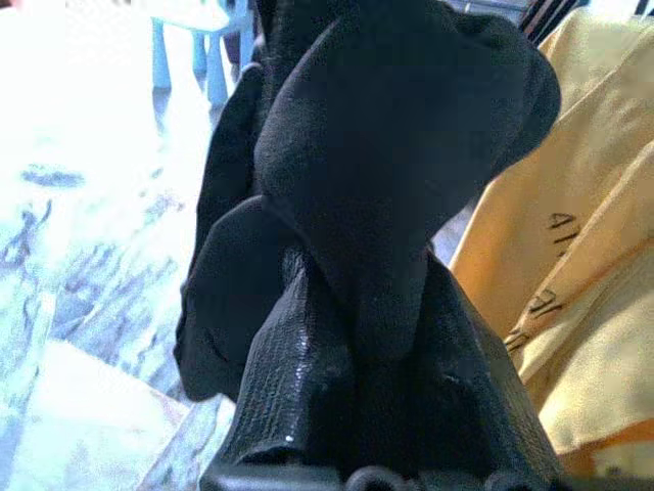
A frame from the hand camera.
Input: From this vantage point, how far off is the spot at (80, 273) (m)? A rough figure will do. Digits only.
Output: 0.97
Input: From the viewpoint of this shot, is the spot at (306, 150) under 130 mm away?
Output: Yes.
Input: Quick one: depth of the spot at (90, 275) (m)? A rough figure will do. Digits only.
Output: 0.97
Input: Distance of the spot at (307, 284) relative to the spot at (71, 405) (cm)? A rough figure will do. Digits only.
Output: 90
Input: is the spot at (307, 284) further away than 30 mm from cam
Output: Yes.
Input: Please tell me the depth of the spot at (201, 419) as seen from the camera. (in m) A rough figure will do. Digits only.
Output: 0.78
